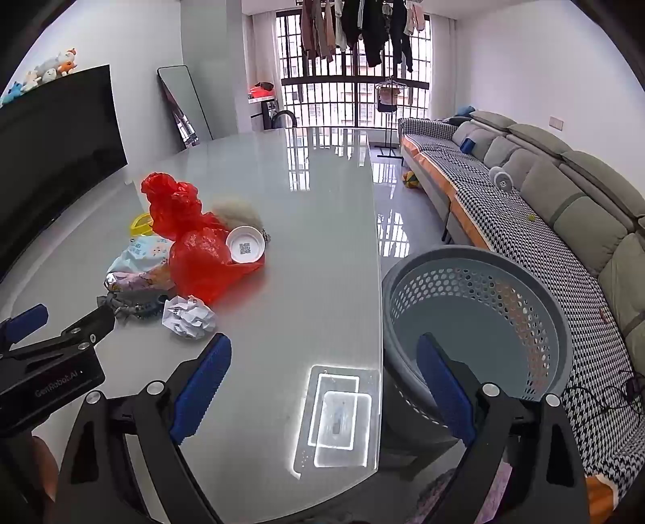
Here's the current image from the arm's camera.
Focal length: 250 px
Q: Which is closer to where the photo was taken from, the surface at column 213, row 208 or the surface at column 379, row 185?
A: Of the surface at column 213, row 208 and the surface at column 379, row 185, the one in front from the camera's view is the surface at column 213, row 208.
Q: Which is closer to where the photo was taken from, the surface at column 327, row 298 or the surface at column 219, row 166?
A: Of the surface at column 327, row 298 and the surface at column 219, row 166, the one in front from the camera's view is the surface at column 327, row 298.
Q: Which is closer to where the photo was taken from, the surface at column 344, row 239 or the surface at column 196, row 136?
A: Of the surface at column 344, row 239 and the surface at column 196, row 136, the one in front from the camera's view is the surface at column 344, row 239.
Q: The surface at column 341, row 426: more than 20 centimeters from the lens or not? Return a boolean.
A: False
